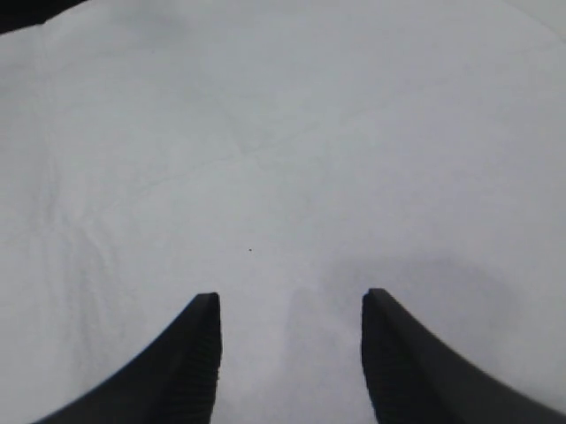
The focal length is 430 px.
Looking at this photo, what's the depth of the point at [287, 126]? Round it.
29 cm or so.

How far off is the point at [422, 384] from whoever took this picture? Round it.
It's about 8 cm away.

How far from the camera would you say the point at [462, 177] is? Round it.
Its depth is about 25 cm.

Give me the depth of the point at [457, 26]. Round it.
I'd say 33 cm.

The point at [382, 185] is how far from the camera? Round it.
Depth: 25 cm.

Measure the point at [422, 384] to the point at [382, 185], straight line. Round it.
Around 18 cm.

